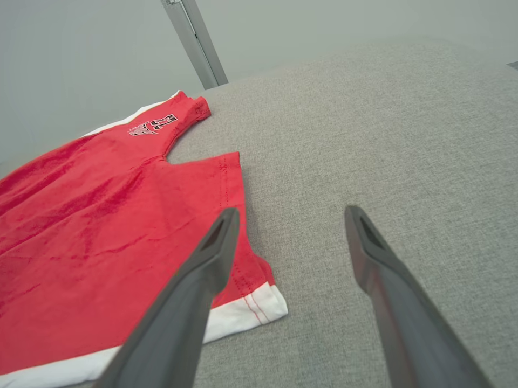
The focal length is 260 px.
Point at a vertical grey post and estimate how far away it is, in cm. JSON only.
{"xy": [185, 15], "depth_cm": 59.5}
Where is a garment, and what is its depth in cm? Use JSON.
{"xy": [72, 238], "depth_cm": 20.8}
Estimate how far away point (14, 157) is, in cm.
43.5
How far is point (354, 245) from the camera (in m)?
0.09
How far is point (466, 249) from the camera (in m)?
0.14
